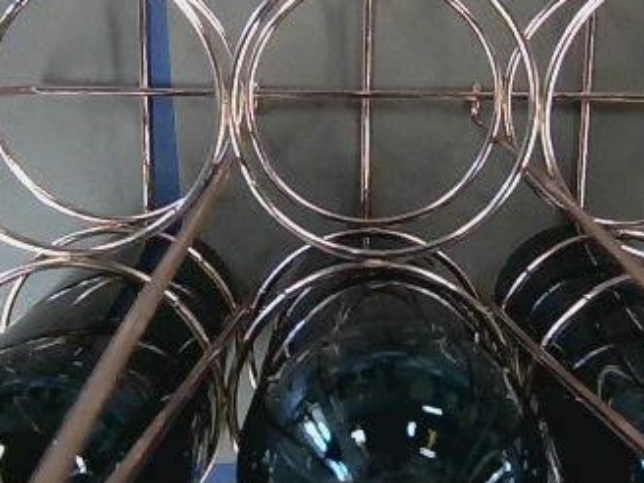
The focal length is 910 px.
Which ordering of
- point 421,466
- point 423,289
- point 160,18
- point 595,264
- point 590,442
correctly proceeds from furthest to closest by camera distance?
point 160,18, point 595,264, point 423,289, point 590,442, point 421,466

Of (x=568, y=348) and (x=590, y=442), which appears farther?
(x=568, y=348)

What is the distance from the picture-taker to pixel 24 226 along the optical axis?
0.38 meters

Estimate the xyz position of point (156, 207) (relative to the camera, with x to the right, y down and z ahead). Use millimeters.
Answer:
(-67, -14, 373)

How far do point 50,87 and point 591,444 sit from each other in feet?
0.81

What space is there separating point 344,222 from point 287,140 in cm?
4.0

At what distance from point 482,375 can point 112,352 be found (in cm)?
8.9

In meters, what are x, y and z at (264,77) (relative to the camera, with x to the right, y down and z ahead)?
(-0.023, -0.065, 0.361)

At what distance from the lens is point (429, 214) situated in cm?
37.0

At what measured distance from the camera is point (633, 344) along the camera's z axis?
0.25 meters

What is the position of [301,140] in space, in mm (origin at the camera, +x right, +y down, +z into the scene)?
(-8, -41, 366)

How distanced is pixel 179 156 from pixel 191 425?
0.15 meters

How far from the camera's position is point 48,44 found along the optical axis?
1.183ft

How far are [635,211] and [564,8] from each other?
87 mm

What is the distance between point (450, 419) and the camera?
191mm

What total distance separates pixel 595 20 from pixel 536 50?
0.084 feet

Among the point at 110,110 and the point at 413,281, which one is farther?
the point at 110,110

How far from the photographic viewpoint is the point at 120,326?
9.34 inches

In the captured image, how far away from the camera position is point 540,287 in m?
0.32

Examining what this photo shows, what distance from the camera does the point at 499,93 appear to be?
349mm

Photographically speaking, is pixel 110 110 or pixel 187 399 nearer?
pixel 187 399

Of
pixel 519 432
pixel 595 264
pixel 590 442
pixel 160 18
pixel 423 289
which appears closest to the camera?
pixel 519 432

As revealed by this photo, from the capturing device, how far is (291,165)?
0.37 m
